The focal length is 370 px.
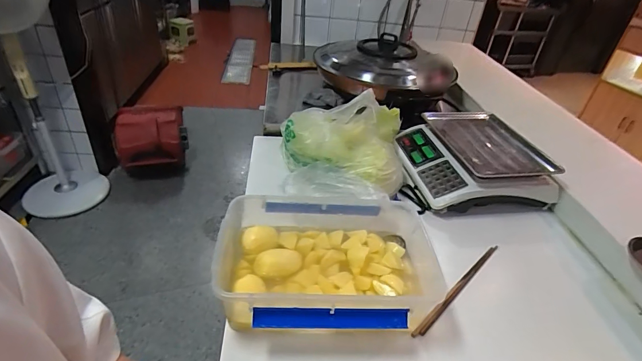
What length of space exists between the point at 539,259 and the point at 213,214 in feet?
4.95

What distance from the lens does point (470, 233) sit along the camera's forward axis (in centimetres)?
83.4

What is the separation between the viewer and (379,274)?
67.4 centimetres

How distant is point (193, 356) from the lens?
4.642 ft

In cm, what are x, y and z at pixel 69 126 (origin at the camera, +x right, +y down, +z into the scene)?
(-132.2, -28.4, 193.6)

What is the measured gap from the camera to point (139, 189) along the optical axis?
2098 mm

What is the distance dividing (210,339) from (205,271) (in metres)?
0.35

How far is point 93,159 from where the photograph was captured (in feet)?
6.81

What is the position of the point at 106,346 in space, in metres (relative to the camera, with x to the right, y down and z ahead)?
(-0.215, 0.166, 0.370)

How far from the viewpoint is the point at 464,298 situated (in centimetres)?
69.3

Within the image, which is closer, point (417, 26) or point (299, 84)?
point (299, 84)

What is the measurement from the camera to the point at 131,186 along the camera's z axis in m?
2.12

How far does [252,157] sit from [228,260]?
0.51 meters

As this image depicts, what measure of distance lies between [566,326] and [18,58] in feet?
6.80

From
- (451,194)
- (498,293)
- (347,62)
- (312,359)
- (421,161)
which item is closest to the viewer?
(312,359)

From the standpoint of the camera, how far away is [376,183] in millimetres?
812

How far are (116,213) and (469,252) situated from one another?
72.68 inches

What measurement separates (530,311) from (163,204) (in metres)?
1.82

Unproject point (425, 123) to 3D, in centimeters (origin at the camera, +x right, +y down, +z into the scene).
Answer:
(31.2, -17.0, 108.8)

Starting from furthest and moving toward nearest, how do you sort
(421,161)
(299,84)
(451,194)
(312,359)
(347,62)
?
(299,84)
(347,62)
(421,161)
(451,194)
(312,359)

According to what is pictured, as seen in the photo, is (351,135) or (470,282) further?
(351,135)

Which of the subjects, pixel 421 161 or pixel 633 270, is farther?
pixel 421 161

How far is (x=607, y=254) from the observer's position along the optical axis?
2.487ft
